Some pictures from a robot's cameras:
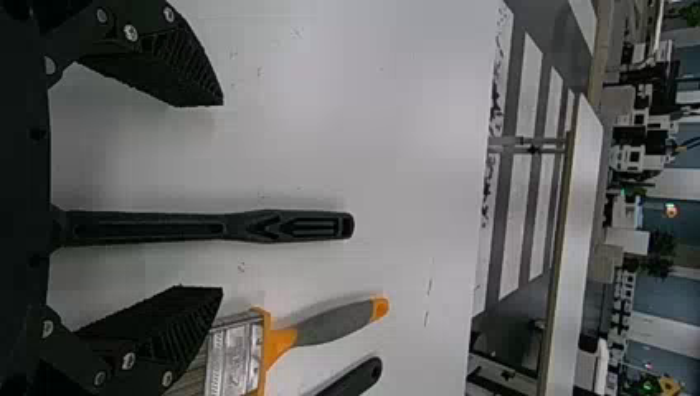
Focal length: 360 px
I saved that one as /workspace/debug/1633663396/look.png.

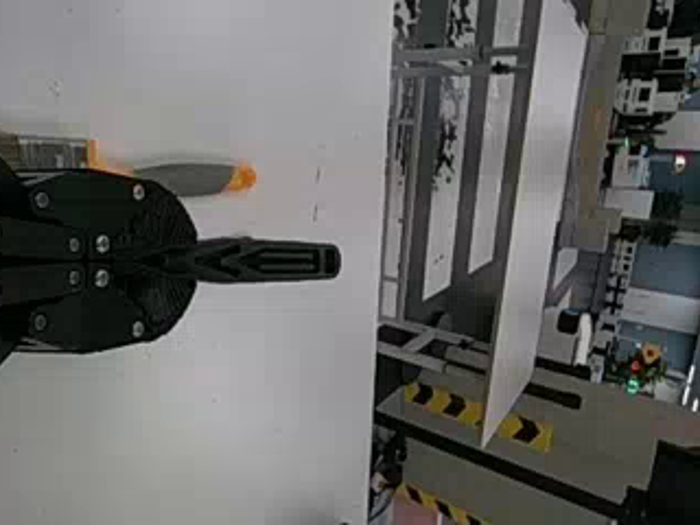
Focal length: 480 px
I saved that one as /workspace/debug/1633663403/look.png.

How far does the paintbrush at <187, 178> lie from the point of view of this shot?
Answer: 0.331 metres
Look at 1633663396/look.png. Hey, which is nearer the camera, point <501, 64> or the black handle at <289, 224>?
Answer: the black handle at <289, 224>
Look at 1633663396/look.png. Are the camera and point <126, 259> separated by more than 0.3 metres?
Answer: no
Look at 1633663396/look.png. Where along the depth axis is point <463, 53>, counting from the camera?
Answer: 0.415 metres
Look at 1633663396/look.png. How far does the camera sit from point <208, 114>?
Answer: 0.192 metres
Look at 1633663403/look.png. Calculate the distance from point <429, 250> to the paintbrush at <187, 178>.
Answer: 2.385 metres
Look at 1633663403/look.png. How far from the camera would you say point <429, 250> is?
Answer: 2.650 metres
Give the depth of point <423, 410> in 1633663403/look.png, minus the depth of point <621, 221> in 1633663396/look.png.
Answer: -4.518 metres
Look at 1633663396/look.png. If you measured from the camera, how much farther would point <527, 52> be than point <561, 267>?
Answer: 1.899 metres
